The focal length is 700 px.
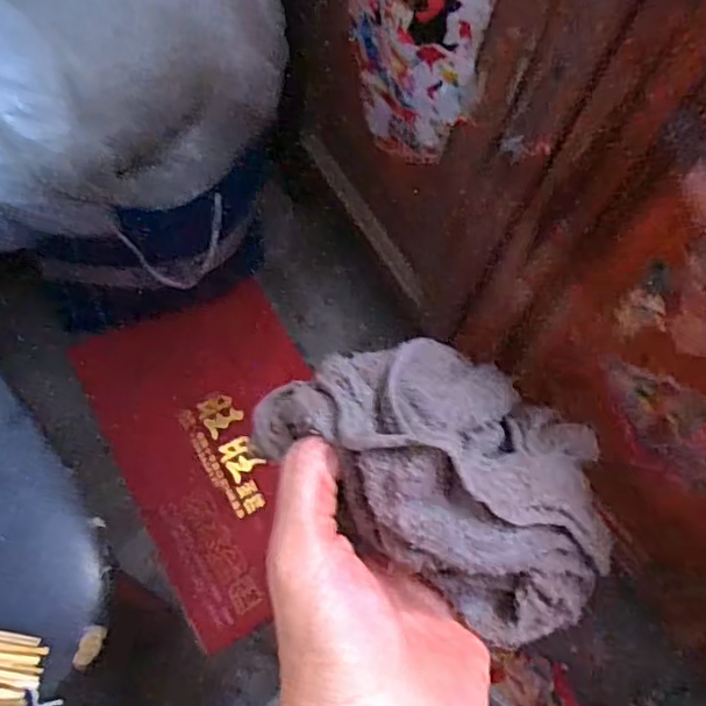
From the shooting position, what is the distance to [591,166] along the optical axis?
43.3 centimetres

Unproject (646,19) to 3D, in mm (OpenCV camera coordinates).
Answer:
(147, -168, 354)

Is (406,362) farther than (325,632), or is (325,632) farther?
(406,362)

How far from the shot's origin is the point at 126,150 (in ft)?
1.786

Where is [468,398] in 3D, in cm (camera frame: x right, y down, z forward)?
(4.4, 1.7, 27.2)

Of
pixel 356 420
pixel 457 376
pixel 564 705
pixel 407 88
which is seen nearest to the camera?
pixel 356 420

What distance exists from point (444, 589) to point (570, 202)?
0.936 feet

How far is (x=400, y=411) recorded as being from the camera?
25.3cm

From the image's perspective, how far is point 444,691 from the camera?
0.235 metres

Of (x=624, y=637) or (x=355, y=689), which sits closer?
(x=355, y=689)

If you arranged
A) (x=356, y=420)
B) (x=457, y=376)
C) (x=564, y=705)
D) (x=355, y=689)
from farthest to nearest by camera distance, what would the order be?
(x=564, y=705), (x=457, y=376), (x=356, y=420), (x=355, y=689)

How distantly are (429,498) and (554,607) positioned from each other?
8.1 cm

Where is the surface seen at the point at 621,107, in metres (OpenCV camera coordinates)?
(0.148, -0.136, 0.391)

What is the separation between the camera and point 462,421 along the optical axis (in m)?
0.265

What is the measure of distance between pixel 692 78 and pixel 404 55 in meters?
0.252

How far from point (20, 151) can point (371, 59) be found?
0.294 metres

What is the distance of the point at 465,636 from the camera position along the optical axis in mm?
275

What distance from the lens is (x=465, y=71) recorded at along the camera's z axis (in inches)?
19.32

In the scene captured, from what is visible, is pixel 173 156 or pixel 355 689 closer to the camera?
pixel 355 689

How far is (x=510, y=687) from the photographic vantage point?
768mm

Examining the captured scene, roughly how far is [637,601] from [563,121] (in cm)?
56.3

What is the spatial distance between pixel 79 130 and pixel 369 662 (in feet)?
1.428

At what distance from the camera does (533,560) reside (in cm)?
26.3
